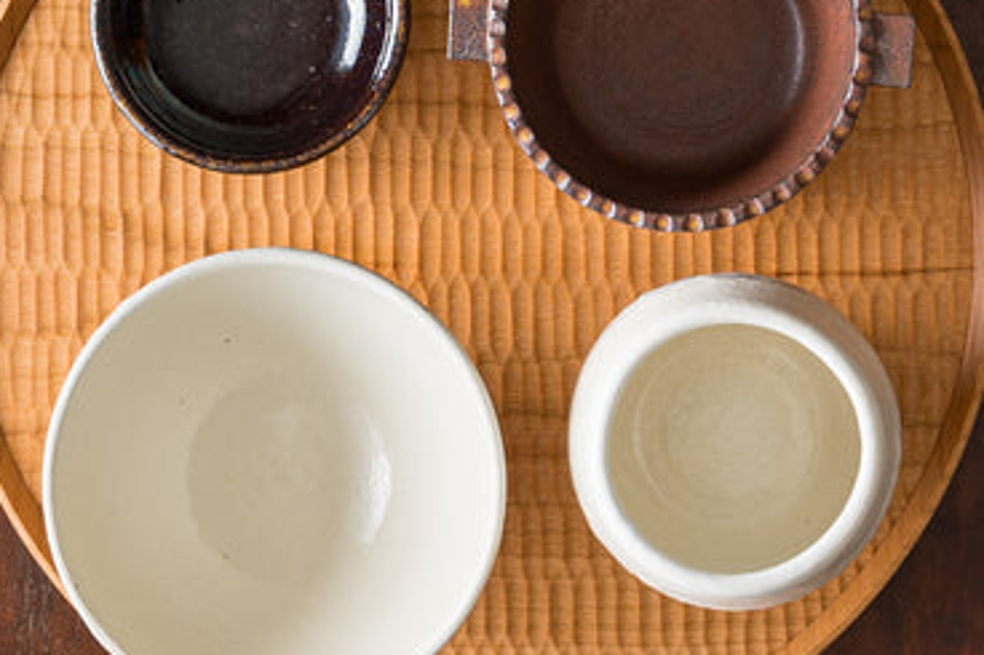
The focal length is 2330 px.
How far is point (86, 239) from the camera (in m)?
0.607
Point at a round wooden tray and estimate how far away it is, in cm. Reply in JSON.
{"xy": [471, 223], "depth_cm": 60.7}
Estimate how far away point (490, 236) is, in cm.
60.7
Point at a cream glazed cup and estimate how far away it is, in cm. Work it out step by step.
Pixel: (733, 442)
Endpoints: (648, 292), (816, 586)
Size in the image = √((816 − 648)² + (586 − 292)²) = 339 px
True size ≈ 8.7 cm
Distance from the camera = focal length × true size / size in the image = 2330 × 8.7 / 339 = 59.8 cm
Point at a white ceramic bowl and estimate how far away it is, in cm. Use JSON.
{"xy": [274, 485], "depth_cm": 62.5}
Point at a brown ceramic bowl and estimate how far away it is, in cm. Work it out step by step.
Pixel: (685, 36)
Endpoints: (455, 9), (910, 52)
Size in the image = √((910 − 455)² + (52 − 9)²) = 457 px
True size ≈ 11.8 cm
Distance from the camera = focal length × true size / size in the image = 2330 × 11.8 / 457 = 60.2 cm
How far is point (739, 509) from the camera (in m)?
0.605
